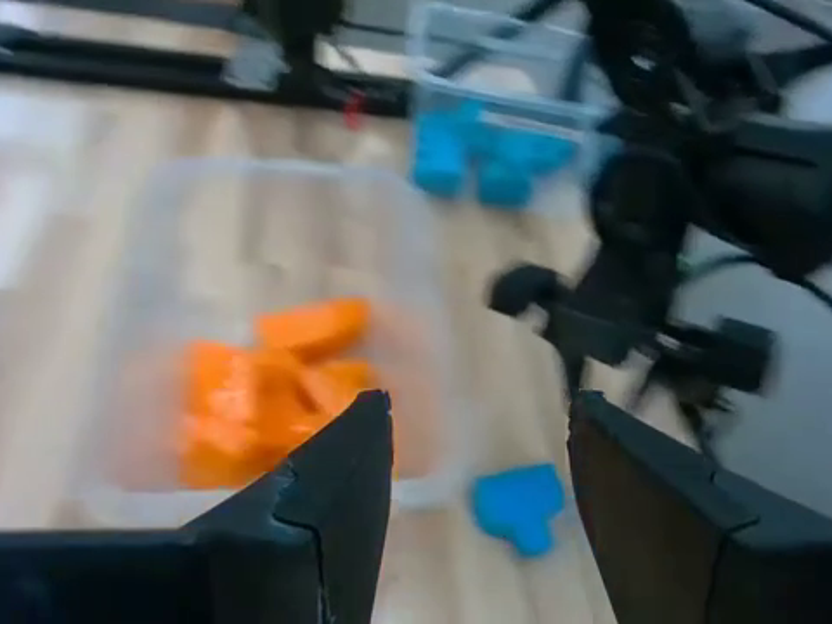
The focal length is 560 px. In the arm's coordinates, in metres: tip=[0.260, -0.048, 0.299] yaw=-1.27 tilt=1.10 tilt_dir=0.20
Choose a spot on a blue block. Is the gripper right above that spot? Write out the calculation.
Blue block: at (517, 494)
Spot straight below the gripper: below the image
Gap right in the image ≈ 0.108 m
Gap up in the image ≈ 0.121 m
Image right, in the arm's axes = (cos(yaw), sin(yaw)) = (cos(-1.27), sin(-1.27)) = (0.296, -0.955)
Image up, in the arm's axes = (-sin(yaw), cos(yaw)) = (0.955, 0.296)
Move = gap right · image right + gap up · image up = 0.108 · (0.296, -0.955) + 0.121 · (0.955, 0.296) = (0.148, -0.067) m
New position = tip + move = (0.260, -0.048) + (0.148, -0.067) = (0.408, -0.115) m
Distance to move = √(0.148² + (-0.067)²) = 0.162 m
Lined up (within 0.02 m)? 0.162 ≥ 0.02, so no
